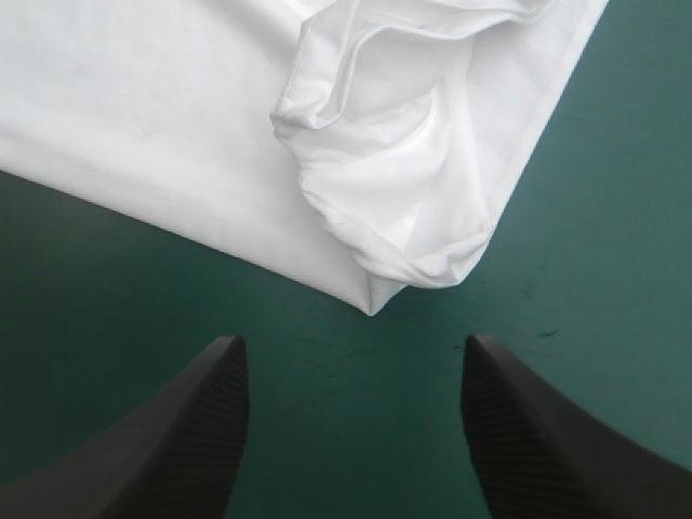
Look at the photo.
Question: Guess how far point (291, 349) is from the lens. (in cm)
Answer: approx. 27.5 centimeters

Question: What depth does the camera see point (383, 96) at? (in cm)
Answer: approx. 26.6 centimeters

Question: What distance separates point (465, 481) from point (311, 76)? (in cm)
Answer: approx. 20.6 centimeters

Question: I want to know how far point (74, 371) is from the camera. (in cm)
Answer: approx. 28.7 centimeters

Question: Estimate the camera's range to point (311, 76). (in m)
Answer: approx. 0.224 meters

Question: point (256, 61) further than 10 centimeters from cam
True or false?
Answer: true

